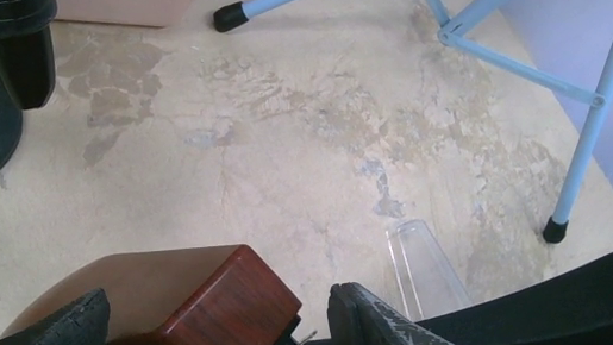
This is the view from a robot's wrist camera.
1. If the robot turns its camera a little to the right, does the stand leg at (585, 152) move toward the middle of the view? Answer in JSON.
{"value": "yes"}
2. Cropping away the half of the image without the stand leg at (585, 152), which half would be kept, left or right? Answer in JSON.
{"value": "right"}
